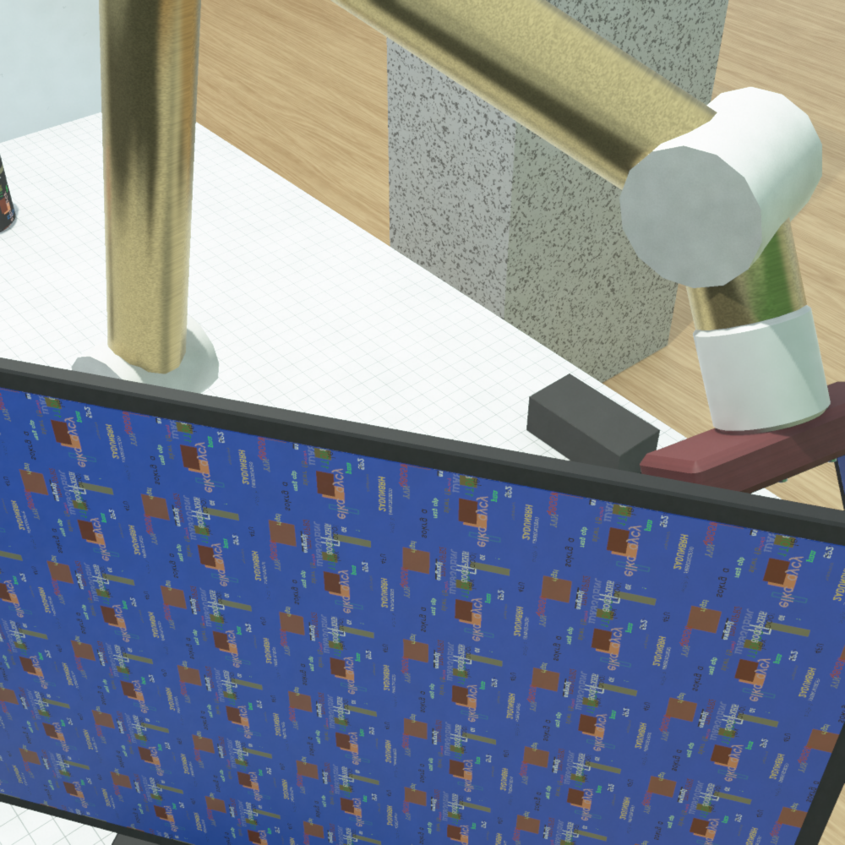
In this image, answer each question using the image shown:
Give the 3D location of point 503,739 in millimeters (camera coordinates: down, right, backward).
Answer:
(136, 35, -489)

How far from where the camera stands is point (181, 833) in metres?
0.622

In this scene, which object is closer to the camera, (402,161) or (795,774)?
(795,774)

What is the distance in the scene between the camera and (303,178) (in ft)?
10.230

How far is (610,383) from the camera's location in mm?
2430

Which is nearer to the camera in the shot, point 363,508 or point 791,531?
point 791,531

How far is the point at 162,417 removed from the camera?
0.420 metres

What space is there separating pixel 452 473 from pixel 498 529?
2.9 centimetres

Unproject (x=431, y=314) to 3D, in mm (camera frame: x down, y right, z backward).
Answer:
(-111, 9, -1170)

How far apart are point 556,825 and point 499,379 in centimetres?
61.1

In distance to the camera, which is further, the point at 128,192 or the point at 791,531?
the point at 128,192

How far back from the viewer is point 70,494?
462mm

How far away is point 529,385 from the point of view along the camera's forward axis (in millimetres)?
1081

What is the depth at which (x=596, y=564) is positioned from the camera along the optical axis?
0.407 m

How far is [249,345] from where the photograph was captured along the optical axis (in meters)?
1.128

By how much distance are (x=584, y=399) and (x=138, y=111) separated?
1.551 ft

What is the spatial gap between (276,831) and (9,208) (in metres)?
0.917

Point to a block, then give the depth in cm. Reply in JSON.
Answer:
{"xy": [589, 426], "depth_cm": 97.3}
